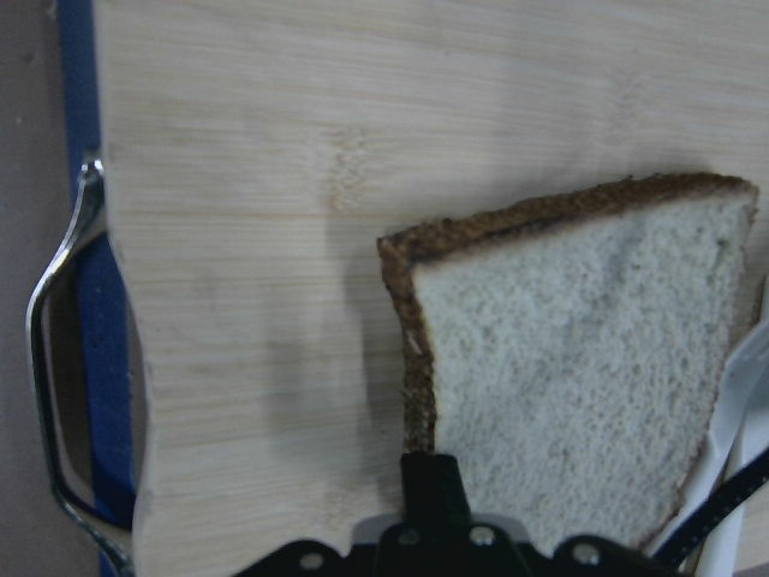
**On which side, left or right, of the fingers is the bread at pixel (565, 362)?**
To line up with the bread at pixel (565, 362), the gripper must shift right.

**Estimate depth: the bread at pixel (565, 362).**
From the viewpoint of this photo, the bread at pixel (565, 362) is 15.2 cm away.

